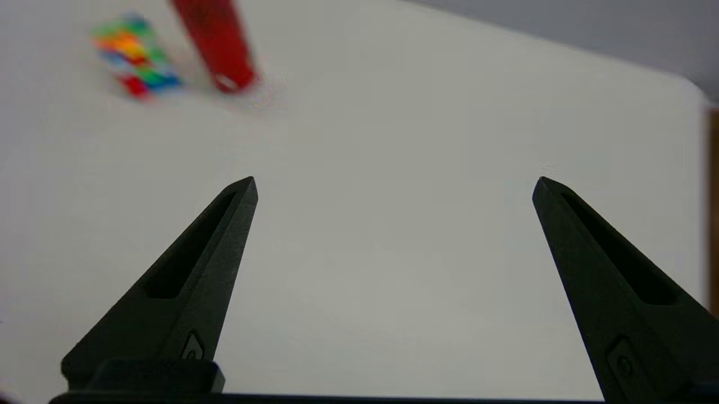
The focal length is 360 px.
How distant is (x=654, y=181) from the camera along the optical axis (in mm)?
387

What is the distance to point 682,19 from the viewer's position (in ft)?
1.295

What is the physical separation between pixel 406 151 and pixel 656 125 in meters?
0.297

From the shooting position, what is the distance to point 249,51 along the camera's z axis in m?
0.356

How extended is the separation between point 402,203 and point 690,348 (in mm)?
292

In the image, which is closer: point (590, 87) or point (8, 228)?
point (8, 228)

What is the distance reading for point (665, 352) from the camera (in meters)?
0.069

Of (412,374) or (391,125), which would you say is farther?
(391,125)

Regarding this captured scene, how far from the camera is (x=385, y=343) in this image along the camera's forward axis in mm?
306

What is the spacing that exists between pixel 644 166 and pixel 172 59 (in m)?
0.536

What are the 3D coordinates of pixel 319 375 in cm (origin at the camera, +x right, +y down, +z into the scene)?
(-3.3, 13.8, 29.2)

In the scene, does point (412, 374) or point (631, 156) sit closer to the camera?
point (412, 374)

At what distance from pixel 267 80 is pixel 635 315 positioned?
0.397 metres

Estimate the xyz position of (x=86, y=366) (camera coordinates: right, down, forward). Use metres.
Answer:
(-0.048, 0.028, 0.063)

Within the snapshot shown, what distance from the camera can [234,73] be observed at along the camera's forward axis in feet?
1.171

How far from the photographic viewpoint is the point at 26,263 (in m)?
0.311

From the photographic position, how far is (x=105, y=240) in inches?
12.71

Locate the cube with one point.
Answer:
(134, 56)
